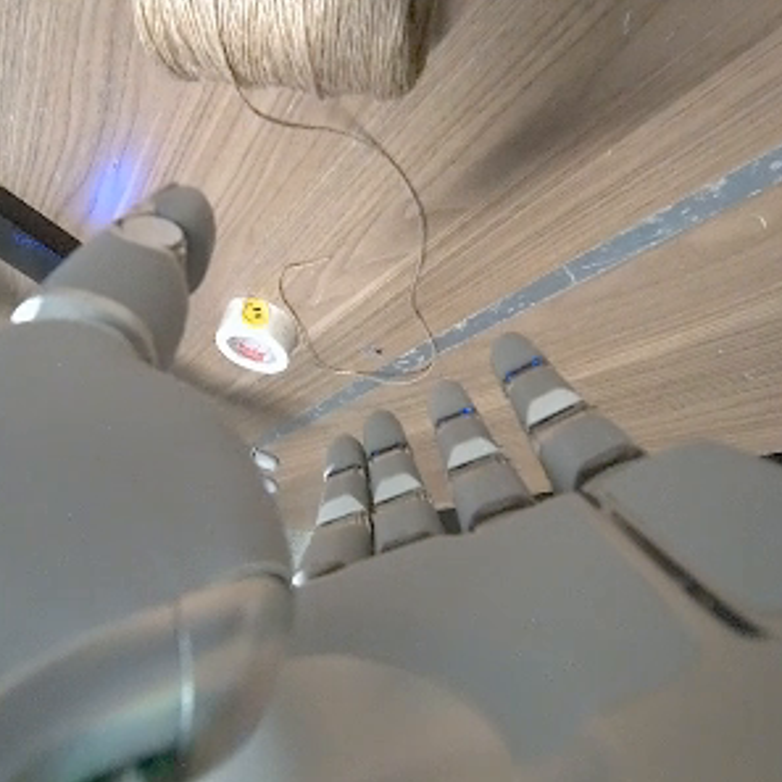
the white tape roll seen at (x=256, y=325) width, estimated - 65 millimetres.
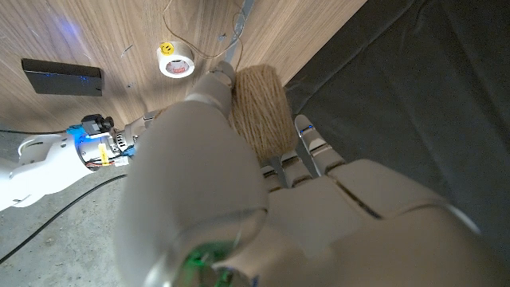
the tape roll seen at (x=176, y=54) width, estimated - 63 millimetres.
